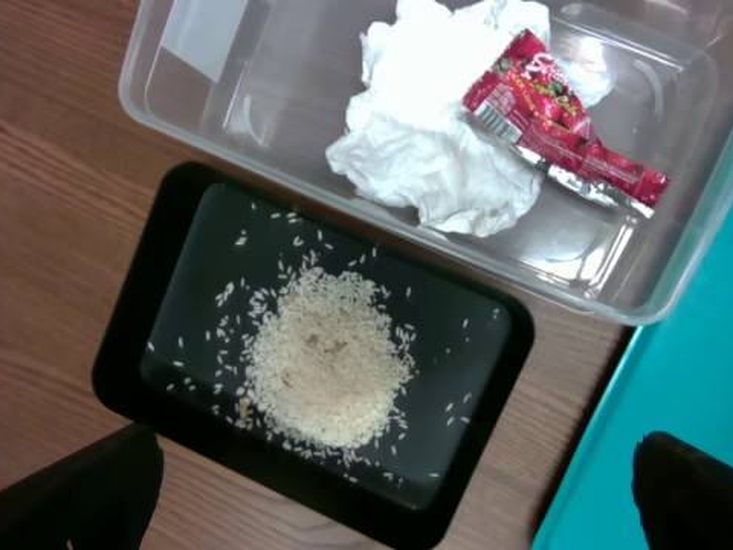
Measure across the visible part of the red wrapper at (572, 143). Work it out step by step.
Actual span ≈ 13.1 cm
Endpoints: (494, 65), (643, 214)
Apparent span = √((643 - 494)² + (214 - 65)²) = 211 px
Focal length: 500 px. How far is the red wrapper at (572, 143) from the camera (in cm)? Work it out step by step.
Distance = focal length · actual span / apparent span = 500 · 13.1 / 211 = 31.0 cm
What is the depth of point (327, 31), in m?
0.357
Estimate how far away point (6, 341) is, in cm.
40.6
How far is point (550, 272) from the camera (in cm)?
34.5
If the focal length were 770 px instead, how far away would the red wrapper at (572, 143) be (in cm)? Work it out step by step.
Distance = focal length · actual span / apparent span = 770 · 13.1 / 211 = 47.8 cm
